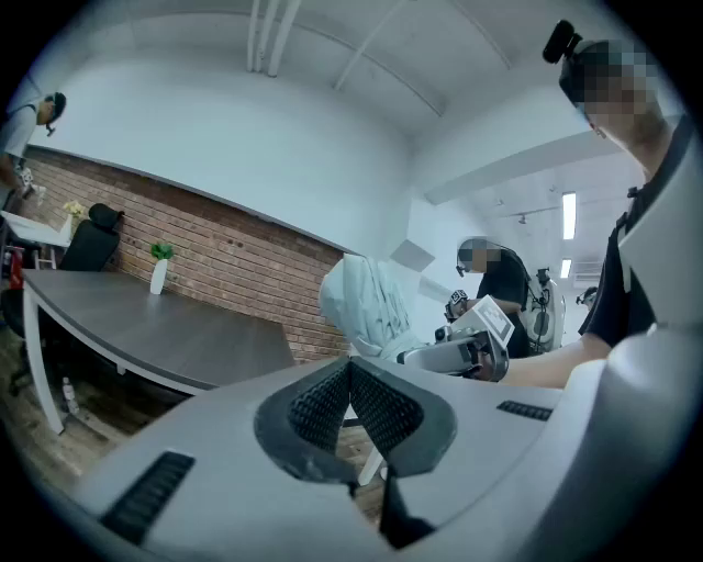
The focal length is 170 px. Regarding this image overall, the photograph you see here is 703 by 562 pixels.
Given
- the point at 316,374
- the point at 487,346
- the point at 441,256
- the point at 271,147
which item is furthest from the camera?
the point at 441,256

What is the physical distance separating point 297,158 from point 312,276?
935 mm

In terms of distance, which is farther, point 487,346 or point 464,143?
point 464,143

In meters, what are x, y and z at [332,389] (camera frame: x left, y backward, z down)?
(0.012, -0.089, 0.067)

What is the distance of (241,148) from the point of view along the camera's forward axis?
834 millimetres

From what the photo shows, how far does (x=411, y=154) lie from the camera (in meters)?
1.660

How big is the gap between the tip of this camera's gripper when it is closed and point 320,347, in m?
1.420

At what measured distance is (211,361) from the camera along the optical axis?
0.374 meters

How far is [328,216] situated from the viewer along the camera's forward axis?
4.082ft

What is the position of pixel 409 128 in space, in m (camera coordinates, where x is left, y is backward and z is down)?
(-0.741, -1.646, -1.922)

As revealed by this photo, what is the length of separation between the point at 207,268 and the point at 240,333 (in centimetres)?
56.6

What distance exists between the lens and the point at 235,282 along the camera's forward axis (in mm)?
1004

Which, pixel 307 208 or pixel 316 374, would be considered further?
pixel 307 208

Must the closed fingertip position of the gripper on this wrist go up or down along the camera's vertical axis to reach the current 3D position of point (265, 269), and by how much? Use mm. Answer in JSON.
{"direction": "up", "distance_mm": 114}

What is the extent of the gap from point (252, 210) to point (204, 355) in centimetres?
90.3

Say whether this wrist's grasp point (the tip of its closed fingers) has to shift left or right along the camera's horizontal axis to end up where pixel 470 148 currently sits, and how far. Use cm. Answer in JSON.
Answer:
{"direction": "right", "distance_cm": 113.4}

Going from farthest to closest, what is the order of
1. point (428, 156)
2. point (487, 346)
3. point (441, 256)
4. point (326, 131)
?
point (441, 256)
point (428, 156)
point (326, 131)
point (487, 346)

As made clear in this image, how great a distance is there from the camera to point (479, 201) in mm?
2108

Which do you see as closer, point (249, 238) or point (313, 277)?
point (249, 238)

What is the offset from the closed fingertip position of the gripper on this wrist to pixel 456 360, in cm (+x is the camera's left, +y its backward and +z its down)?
(-9.6, -2.9, 2.9)

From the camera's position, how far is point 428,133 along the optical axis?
5.021ft

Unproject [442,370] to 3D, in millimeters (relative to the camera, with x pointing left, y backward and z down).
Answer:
(-85, -133, 87)

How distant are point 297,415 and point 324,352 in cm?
149.5

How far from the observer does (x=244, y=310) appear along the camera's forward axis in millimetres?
1037

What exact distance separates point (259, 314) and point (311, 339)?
47.9 centimetres

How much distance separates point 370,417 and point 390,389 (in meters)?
0.031

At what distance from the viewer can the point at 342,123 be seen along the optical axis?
4.186ft
